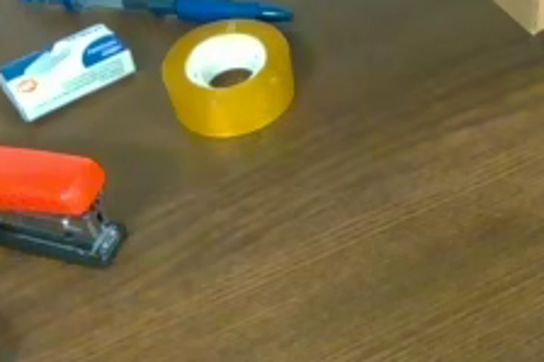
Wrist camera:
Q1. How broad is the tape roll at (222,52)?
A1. That'd be about 0.050 meters.

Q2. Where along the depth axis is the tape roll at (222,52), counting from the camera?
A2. 0.336 meters.

